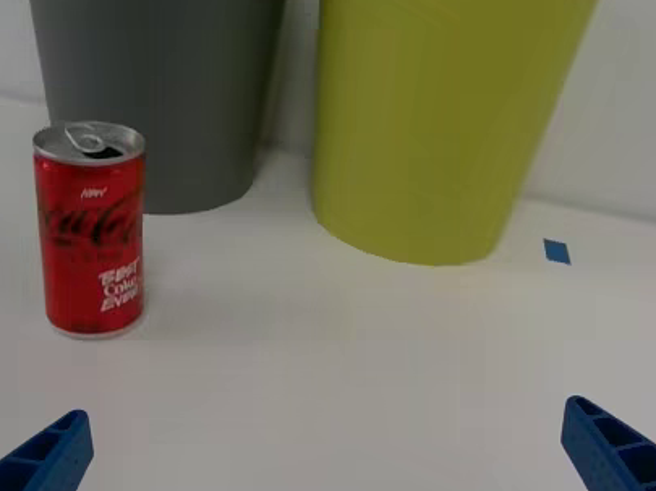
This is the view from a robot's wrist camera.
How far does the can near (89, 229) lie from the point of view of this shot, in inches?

12.1

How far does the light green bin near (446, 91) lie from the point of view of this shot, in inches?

15.6

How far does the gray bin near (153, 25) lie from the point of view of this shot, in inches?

15.8

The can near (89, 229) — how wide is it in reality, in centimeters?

4.8

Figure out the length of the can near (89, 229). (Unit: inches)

4.4

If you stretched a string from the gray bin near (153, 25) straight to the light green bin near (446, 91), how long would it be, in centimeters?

19.0

